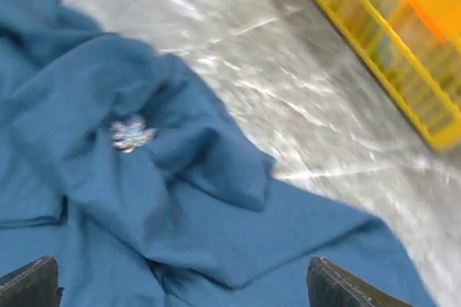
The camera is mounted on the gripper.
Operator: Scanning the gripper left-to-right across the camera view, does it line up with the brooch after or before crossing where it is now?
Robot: Before.
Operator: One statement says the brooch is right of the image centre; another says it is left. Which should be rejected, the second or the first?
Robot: The first.
